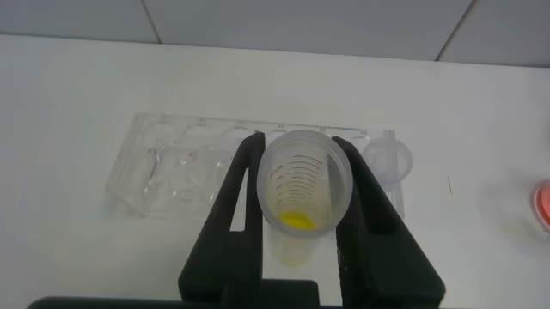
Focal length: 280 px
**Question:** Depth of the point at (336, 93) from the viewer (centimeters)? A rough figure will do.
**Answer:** around 36 cm

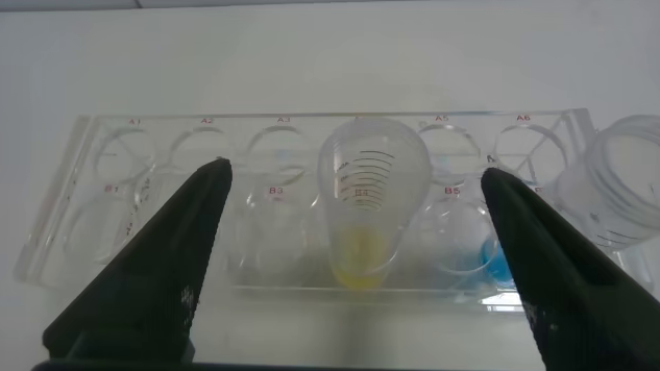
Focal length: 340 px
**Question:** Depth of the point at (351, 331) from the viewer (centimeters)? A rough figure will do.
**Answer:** around 18 cm

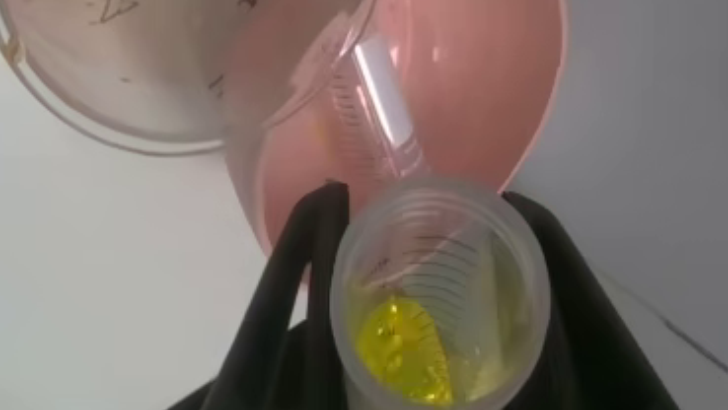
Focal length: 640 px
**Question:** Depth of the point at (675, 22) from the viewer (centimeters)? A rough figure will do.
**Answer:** around 29 cm

